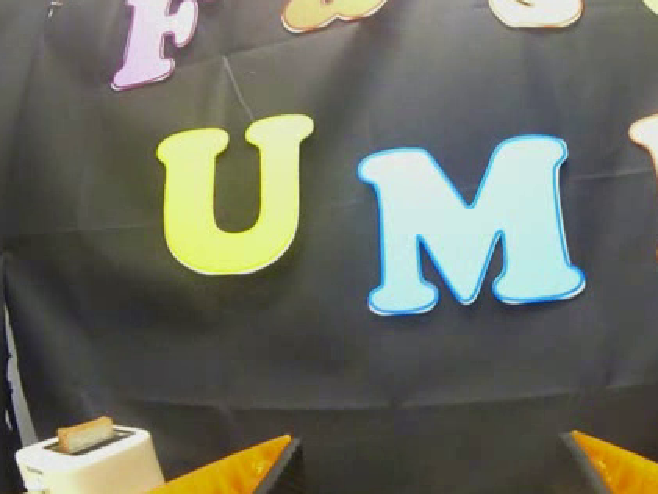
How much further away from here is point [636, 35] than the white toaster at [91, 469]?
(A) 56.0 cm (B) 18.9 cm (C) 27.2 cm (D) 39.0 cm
(B) 18.9 cm
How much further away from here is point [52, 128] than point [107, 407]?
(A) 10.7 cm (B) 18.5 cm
(B) 18.5 cm
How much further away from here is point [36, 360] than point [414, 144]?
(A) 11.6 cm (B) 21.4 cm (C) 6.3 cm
(B) 21.4 cm
